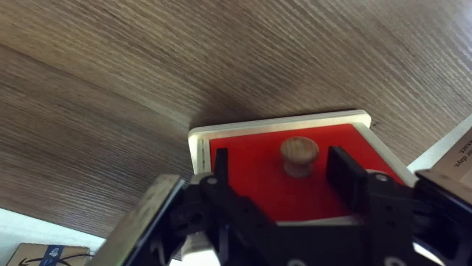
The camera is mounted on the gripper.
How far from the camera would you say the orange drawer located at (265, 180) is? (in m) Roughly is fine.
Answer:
around 0.17 m
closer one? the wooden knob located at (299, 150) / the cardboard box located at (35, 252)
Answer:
the wooden knob
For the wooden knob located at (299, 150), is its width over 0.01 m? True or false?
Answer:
true
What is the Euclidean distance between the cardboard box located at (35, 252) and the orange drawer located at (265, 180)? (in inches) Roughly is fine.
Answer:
around 50 in
